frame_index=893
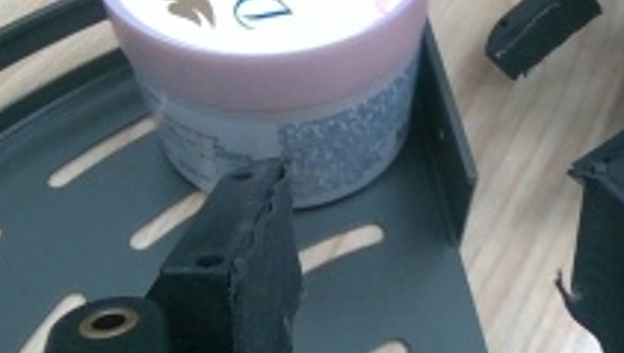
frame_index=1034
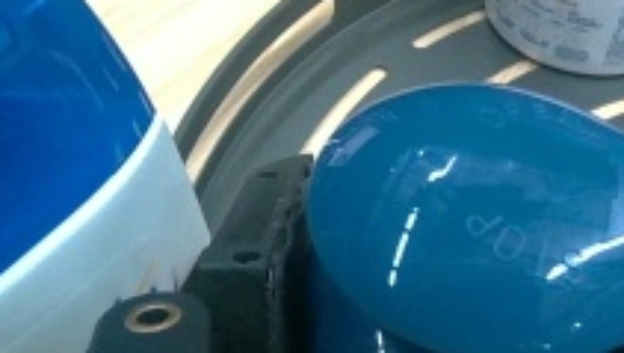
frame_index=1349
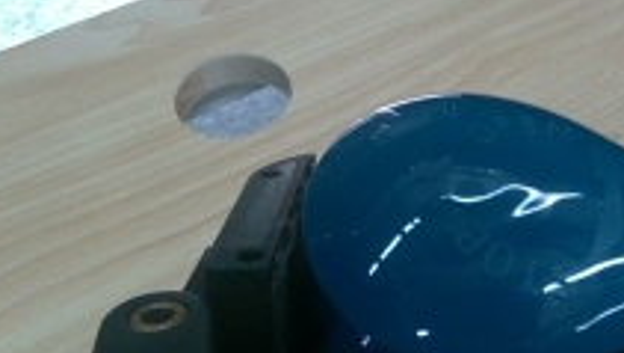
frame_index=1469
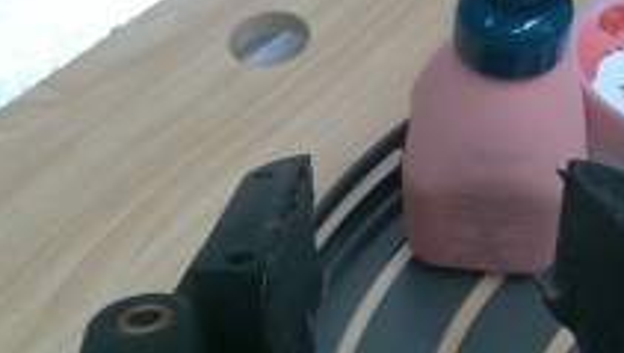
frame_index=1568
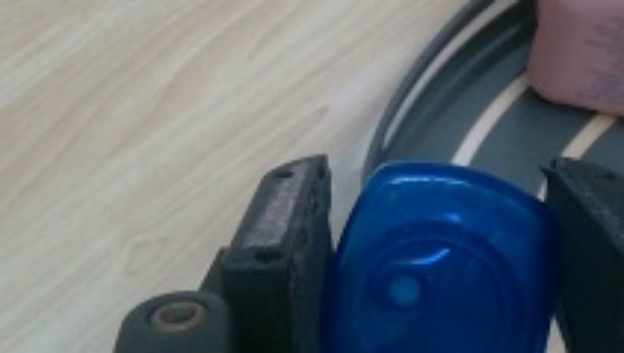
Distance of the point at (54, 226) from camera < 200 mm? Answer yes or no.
no
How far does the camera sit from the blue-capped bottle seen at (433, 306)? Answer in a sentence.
It's roughly 95 mm from the lens.
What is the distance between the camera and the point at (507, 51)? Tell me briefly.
Roughly 304 mm from the viewpoint.
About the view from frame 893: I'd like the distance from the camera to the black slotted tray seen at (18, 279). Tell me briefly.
About 207 mm from the camera.
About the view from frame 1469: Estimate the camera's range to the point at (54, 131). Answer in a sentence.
That's 377 mm.
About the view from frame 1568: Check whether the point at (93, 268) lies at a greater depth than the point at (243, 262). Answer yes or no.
yes
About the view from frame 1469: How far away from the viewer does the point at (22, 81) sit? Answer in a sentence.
Its depth is about 1323 mm.
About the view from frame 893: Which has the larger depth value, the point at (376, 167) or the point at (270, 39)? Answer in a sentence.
The point at (376, 167) is the farther one.
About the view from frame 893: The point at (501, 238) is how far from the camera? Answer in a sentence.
It's 207 mm away.
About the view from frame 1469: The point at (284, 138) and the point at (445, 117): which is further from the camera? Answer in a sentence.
The more distant is the point at (284, 138).
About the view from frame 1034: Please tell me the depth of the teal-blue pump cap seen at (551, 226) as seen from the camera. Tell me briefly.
Roughly 69 mm from the viewpoint.
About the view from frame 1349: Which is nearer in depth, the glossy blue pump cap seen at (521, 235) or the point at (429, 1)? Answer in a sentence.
It's the glossy blue pump cap seen at (521, 235).
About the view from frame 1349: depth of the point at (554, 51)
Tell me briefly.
About 284 mm from the camera.
